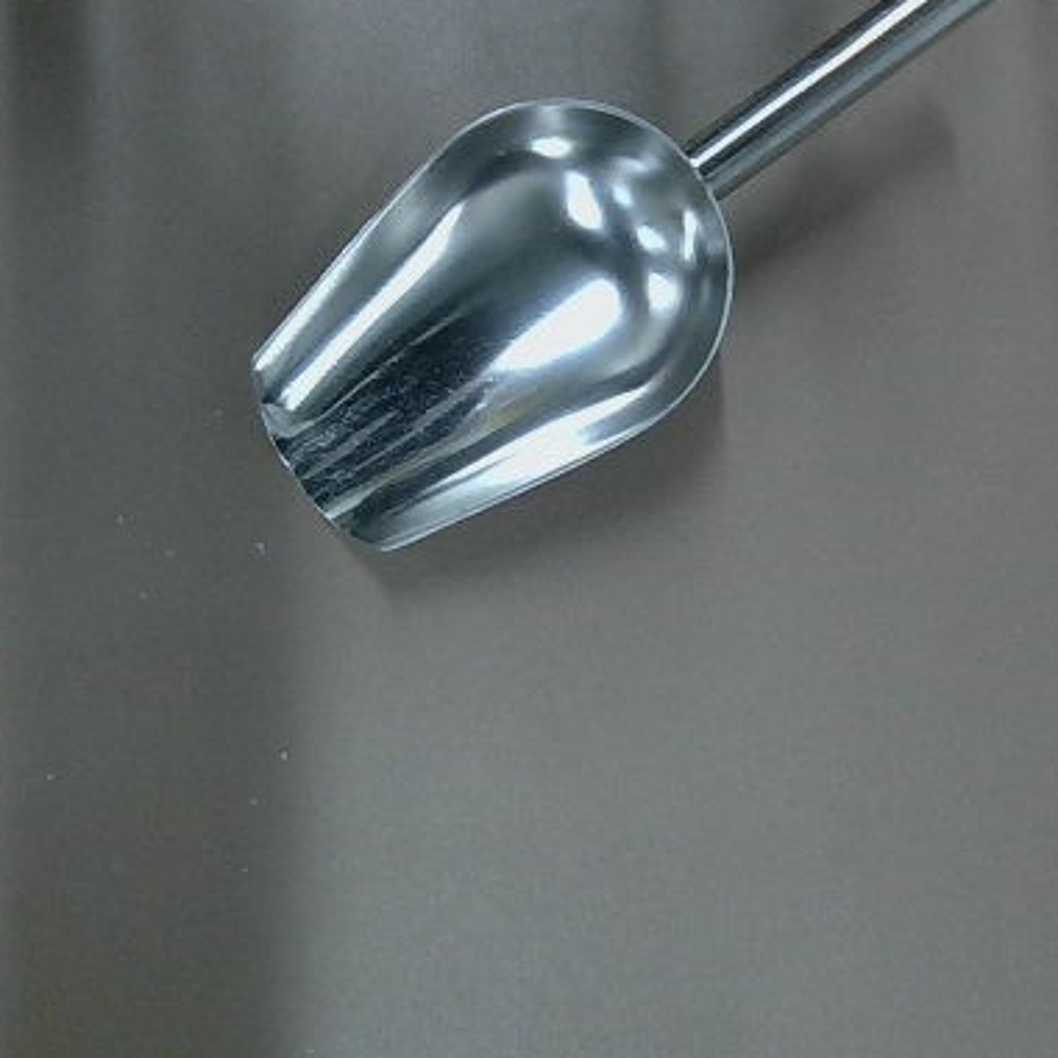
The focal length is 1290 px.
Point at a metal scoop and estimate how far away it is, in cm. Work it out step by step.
Position in the image: (530, 302)
Endpoints: (521, 104), (728, 310)
Size in pixels = sqrt((728 - 521)^2 + (310 - 104)^2) = 292 px
Actual size: about 8.0 cm
Depth = focal length * actual size / size in pixels = 1290 * 8.0 / 292 = 35.3 cm
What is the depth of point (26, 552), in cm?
38.5
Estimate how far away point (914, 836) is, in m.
0.379
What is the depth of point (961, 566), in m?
0.384
